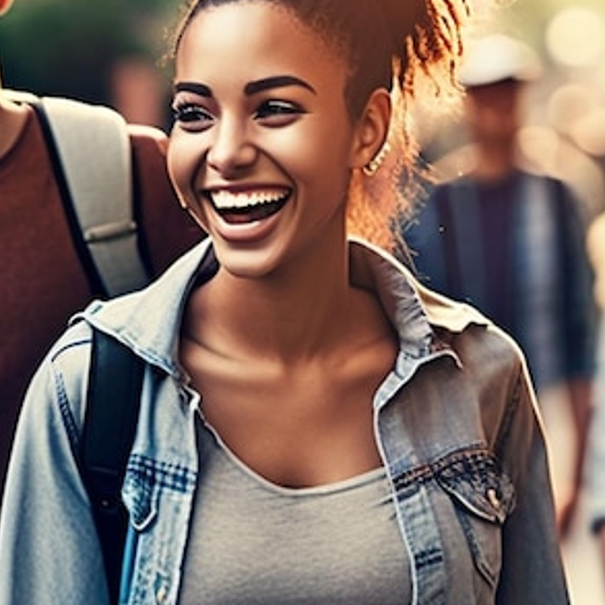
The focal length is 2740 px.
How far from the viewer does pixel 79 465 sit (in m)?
3.58

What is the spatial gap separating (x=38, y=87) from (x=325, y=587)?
20191 millimetres

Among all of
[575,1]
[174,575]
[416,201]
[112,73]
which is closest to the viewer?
[174,575]

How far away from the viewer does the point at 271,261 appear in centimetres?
364

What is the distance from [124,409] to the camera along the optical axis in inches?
141

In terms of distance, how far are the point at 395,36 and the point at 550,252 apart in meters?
4.41

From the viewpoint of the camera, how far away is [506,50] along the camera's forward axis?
9.29 metres

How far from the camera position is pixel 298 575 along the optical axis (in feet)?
11.5

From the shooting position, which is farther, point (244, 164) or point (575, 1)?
point (575, 1)

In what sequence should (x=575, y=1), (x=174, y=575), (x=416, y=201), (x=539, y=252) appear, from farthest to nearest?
(x=575, y=1)
(x=539, y=252)
(x=416, y=201)
(x=174, y=575)

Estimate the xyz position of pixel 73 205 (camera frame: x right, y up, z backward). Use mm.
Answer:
(-385, 163, -4632)

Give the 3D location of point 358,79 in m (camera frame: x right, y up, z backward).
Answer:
(0.08, 0.31, -3.80)

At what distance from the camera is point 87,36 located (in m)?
24.4

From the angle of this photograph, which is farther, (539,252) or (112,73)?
(112,73)

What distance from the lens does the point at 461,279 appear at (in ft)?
27.0

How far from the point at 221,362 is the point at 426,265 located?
455 centimetres

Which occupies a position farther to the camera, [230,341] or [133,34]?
[133,34]

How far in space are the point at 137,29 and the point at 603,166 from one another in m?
4.58

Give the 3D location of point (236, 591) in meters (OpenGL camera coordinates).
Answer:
(-0.08, -0.37, -3.50)

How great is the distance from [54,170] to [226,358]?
1.07m

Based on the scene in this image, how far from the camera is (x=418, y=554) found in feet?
11.8

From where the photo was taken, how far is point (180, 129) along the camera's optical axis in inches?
145

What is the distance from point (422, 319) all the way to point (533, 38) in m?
75.3
